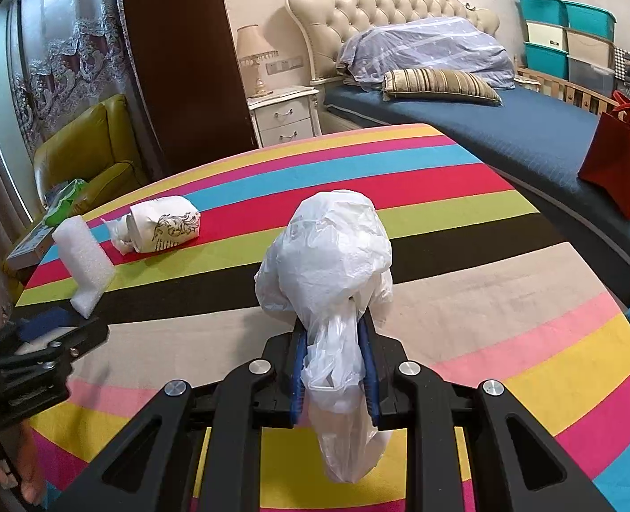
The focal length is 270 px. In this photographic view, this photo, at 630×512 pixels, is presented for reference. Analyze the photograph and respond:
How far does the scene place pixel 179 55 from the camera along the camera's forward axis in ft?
1.644

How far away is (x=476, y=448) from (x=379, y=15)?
2.201 m

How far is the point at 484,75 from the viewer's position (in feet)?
3.920

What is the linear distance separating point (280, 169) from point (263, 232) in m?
0.133

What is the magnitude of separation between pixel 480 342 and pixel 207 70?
0.776 m

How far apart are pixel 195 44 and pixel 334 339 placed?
0.764 metres

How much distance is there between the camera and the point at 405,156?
316mm

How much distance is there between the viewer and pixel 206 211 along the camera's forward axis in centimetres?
30.3

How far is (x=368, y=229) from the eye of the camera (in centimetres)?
11.2

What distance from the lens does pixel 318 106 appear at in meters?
1.610

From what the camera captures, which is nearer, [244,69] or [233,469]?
[233,469]

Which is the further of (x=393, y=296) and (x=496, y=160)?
(x=496, y=160)

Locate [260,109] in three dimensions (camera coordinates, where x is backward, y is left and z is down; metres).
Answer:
(-1.398, 0.323, -0.834)

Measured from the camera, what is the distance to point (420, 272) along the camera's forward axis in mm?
180

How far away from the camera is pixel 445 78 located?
926 millimetres

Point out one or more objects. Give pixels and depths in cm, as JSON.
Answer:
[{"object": "white plastic bag", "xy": [329, 261], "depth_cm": 10.0}]

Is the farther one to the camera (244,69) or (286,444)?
(244,69)

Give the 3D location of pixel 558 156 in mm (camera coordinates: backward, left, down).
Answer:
(-504, -678, -277)
